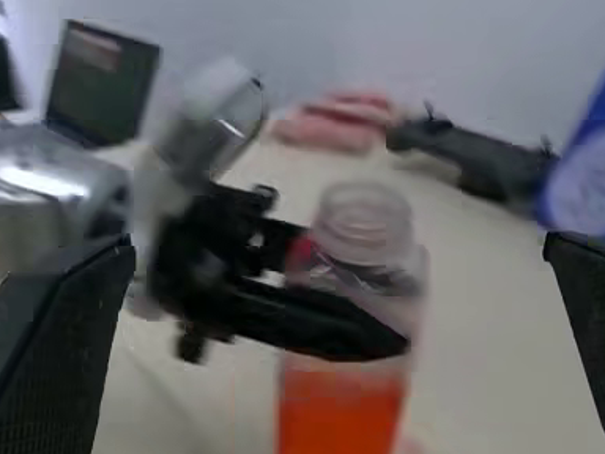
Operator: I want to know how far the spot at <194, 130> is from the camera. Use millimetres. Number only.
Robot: 232
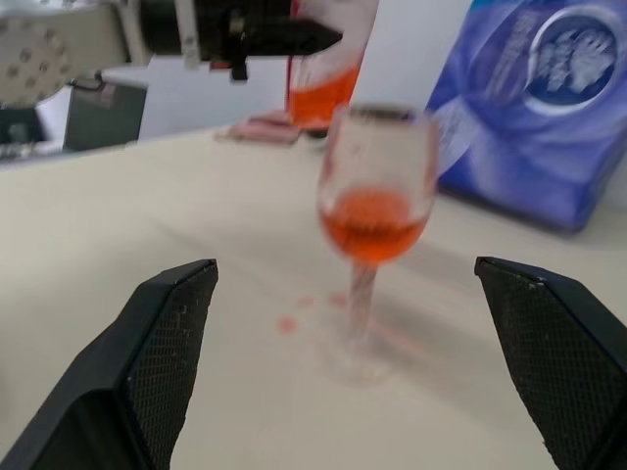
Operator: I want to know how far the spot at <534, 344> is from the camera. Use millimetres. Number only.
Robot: 78
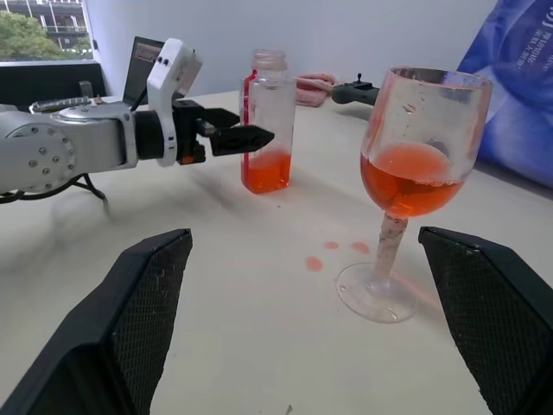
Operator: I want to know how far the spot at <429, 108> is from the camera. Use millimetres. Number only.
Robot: 194
